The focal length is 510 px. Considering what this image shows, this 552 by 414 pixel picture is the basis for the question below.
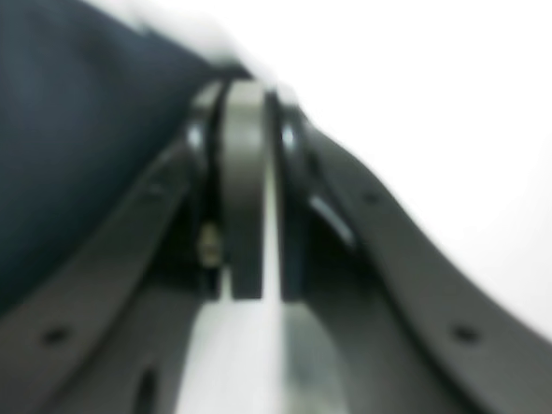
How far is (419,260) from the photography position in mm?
71

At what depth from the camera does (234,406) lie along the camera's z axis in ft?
0.460

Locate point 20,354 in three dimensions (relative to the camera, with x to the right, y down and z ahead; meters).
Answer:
(-0.027, 0.015, 0.054)

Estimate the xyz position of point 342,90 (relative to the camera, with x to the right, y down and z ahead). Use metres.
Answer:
(0.018, -0.033, 0.141)

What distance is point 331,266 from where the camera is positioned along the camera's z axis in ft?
0.282

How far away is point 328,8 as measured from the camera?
14.6cm

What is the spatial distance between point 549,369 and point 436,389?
0.45 inches

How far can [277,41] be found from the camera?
0.491ft

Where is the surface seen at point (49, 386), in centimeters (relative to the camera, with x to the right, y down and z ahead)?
(-2.2, 1.7, 5.0)

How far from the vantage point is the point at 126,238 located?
7.7 centimetres

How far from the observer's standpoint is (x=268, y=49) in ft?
0.494

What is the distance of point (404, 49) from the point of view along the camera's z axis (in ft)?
0.450

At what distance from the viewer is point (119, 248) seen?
0.074 meters
